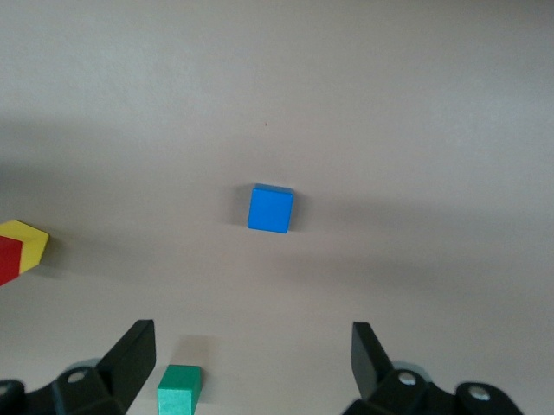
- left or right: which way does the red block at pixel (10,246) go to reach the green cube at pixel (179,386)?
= right
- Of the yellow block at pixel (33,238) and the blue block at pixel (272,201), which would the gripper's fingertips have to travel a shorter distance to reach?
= blue block
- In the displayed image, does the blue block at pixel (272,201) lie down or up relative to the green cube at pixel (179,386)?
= up
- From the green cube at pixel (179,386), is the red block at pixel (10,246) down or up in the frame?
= up
